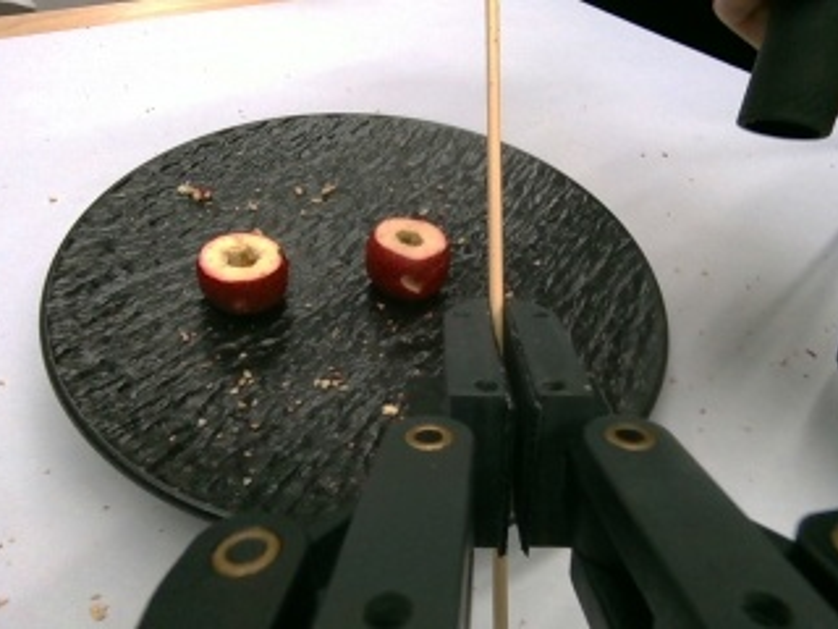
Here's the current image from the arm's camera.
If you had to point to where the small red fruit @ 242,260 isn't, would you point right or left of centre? right
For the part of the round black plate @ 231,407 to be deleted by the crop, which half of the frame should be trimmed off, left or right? left
